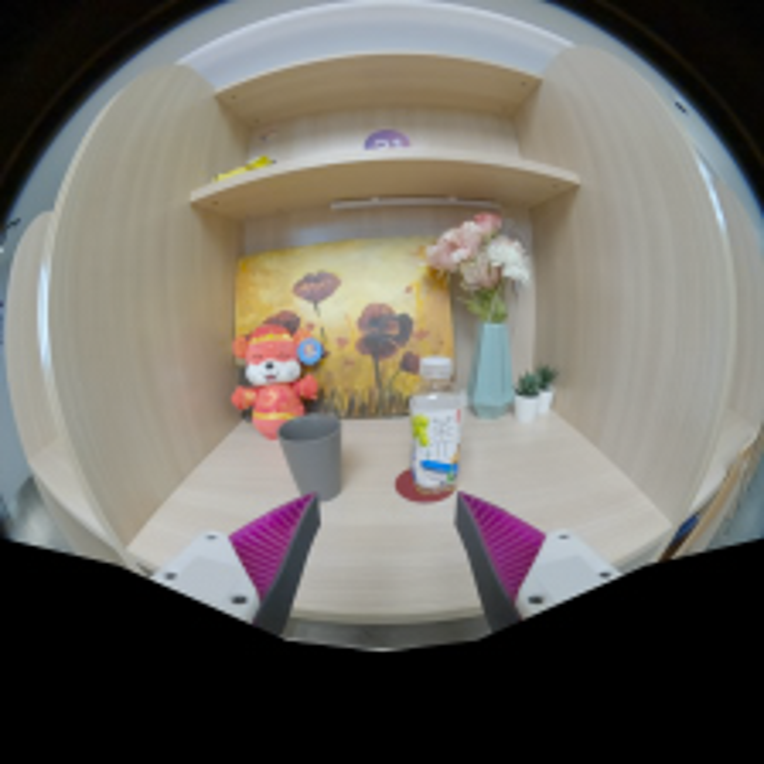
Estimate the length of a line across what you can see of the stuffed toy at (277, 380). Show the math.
True span ≈ 21.2 cm
Edge pixels: (277, 325), (277, 431)
Span in pixels = 431 - 325 = 106 px
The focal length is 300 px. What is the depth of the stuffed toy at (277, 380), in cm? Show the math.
Distance from the camera = focal length × true span / span in pixels = 300 × 21.2 / 106 = 60.0 cm
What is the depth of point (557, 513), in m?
0.311
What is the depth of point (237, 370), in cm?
66.3
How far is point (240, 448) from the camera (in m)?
0.543
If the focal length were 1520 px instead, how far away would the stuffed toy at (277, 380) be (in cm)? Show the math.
Distance from the camera = focal length × true span / span in pixels = 1520 × 21.2 / 106 = 304.0 cm
